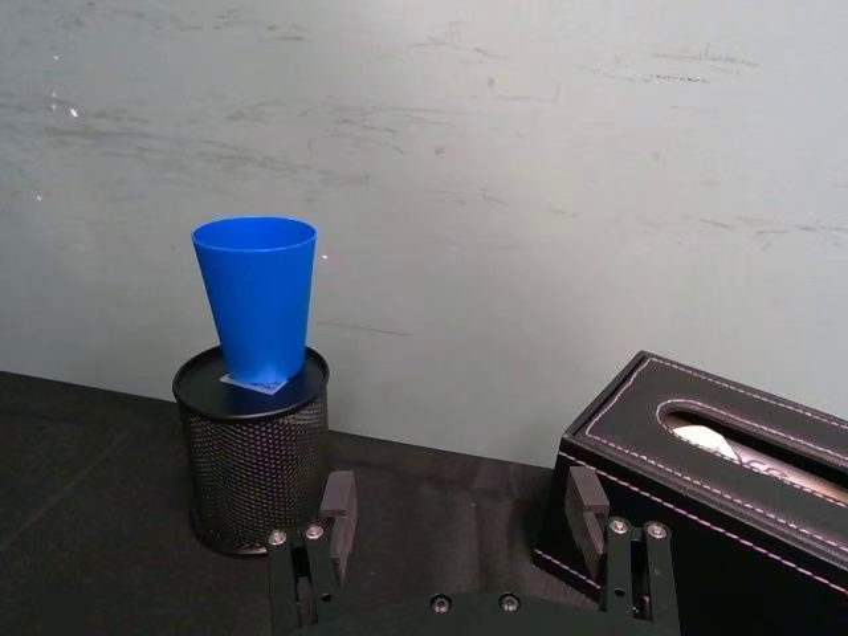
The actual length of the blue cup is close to 9.4 centimeters.
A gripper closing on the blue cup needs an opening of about 5.0 centimeters.
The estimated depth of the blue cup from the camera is 24.7 centimeters.
